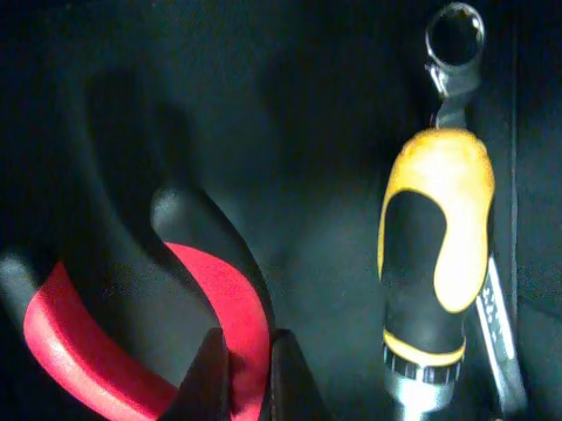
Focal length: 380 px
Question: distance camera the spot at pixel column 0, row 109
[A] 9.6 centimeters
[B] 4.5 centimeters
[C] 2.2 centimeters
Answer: A

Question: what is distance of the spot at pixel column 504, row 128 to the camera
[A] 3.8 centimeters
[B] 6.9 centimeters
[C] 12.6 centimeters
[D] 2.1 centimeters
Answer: C

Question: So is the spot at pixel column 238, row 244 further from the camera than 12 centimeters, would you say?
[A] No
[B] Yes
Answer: A

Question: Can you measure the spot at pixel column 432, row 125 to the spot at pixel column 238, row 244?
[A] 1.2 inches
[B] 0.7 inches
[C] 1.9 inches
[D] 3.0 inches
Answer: D

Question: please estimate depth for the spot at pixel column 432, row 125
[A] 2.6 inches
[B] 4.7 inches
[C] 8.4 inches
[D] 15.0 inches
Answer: B

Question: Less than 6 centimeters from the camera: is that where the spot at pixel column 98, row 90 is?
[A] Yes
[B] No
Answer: B

